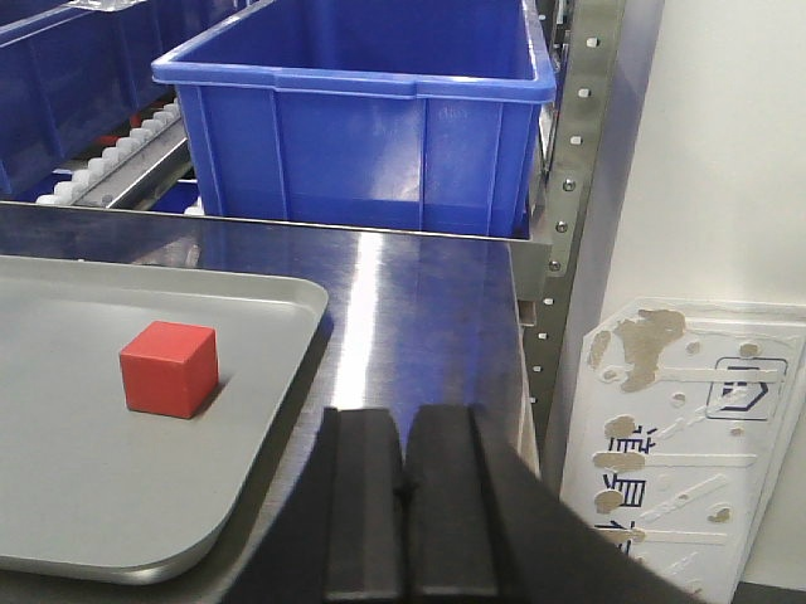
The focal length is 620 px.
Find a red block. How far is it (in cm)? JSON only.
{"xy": [169, 364], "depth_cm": 31.4}
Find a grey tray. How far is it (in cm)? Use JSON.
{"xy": [119, 496], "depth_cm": 30.1}
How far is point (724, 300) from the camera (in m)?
0.799
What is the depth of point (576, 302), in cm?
85.7
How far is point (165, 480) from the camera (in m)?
0.310
